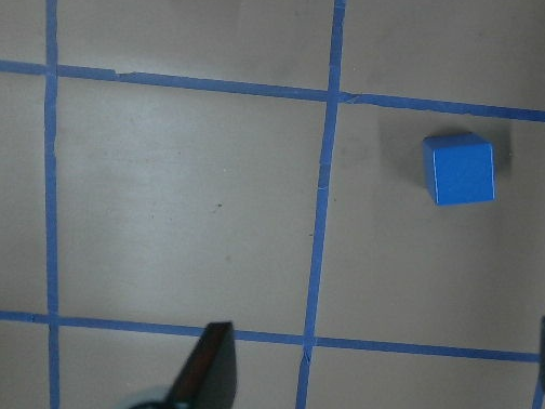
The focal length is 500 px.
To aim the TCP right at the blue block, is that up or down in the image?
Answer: up
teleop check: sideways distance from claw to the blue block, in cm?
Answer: right 7.7cm
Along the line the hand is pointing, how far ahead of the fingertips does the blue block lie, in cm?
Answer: 24.9cm
